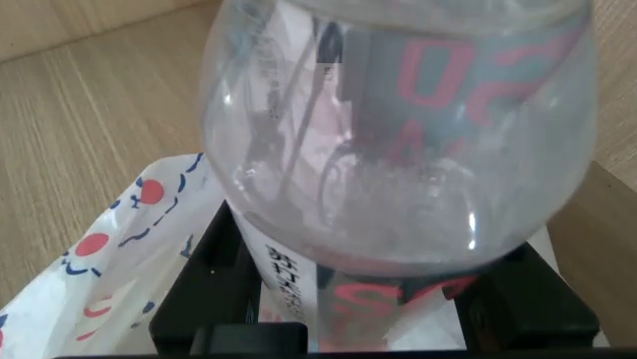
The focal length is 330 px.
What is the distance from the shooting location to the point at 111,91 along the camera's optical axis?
1.013 ft

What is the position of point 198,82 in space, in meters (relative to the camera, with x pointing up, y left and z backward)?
(0.095, 0.118, -0.324)

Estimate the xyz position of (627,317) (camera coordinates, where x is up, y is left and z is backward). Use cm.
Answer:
(-9.8, -21.9, -23.3)

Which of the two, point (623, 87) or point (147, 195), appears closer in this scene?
point (147, 195)

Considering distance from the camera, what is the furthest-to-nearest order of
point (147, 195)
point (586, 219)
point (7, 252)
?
point (586, 219), point (7, 252), point (147, 195)

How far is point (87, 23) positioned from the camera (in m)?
0.34

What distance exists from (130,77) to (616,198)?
46.3 centimetres

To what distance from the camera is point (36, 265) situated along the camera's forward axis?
0.22 metres

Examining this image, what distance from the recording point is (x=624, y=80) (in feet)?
0.84

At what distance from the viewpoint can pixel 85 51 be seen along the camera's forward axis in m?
0.33

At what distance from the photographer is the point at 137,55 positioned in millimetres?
338

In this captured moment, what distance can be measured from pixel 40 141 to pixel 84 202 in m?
0.08

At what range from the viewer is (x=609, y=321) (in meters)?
0.23

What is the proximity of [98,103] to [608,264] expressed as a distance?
0.45 metres

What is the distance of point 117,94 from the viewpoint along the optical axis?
1.008 ft

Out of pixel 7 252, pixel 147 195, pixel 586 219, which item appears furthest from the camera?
pixel 586 219

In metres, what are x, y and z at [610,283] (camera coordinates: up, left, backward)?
(-0.078, -0.220, -0.247)

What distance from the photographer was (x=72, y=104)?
11.68 inches

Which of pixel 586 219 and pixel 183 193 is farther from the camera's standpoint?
pixel 586 219

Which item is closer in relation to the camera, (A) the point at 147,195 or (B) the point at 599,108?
(A) the point at 147,195

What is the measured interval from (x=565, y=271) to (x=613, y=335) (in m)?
0.05

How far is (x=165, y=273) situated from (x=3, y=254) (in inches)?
4.96

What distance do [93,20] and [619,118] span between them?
1.647 ft
